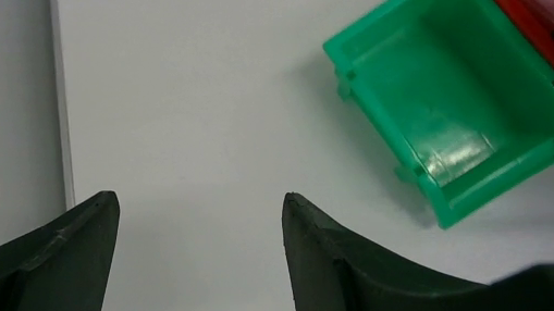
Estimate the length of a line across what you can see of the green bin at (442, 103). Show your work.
Physical size ≈ 17.5 cm
Edge pixels: (388, 1), (518, 182)
Size in pixels = sqrt((518 - 388)^2 + (182 - 1)^2) = 223 px
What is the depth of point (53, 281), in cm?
9.3
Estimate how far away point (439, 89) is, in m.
0.388
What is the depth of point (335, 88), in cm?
41.4
